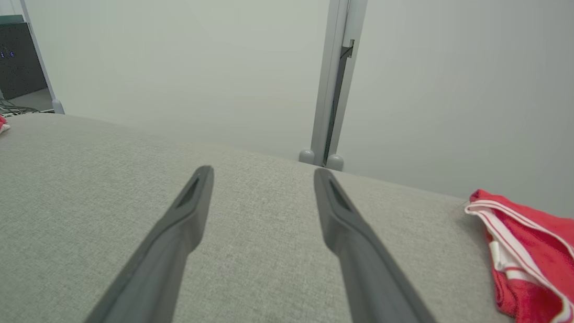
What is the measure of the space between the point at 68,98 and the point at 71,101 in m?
0.019

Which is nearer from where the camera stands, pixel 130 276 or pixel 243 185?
pixel 130 276

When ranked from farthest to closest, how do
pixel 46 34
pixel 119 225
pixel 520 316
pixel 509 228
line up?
1. pixel 46 34
2. pixel 509 228
3. pixel 119 225
4. pixel 520 316

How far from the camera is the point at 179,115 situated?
0.720 metres

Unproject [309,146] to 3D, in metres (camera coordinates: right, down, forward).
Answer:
(0.053, -0.040, 0.640)

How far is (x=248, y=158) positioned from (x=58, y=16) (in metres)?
0.843

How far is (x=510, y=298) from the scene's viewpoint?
18.2 cm

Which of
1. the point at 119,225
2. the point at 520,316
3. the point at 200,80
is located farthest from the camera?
the point at 200,80

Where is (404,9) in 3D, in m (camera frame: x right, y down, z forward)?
(0.206, -0.268, 0.459)

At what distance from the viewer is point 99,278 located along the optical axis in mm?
169

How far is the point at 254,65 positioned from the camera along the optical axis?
585 millimetres

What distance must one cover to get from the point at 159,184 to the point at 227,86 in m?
0.418

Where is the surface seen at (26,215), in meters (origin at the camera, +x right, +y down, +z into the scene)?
(-0.241, 0.051, 0.210)

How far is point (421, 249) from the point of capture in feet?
0.750

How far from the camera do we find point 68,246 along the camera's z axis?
0.188 meters

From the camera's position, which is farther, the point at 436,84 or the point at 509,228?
the point at 436,84

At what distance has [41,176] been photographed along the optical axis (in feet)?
0.868

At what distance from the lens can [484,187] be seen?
55.6 centimetres

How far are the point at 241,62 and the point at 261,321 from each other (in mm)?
555

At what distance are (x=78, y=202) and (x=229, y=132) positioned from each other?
0.479 m

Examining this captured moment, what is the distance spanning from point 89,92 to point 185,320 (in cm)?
94.4

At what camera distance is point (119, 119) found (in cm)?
80.9

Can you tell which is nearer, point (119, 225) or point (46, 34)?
point (119, 225)
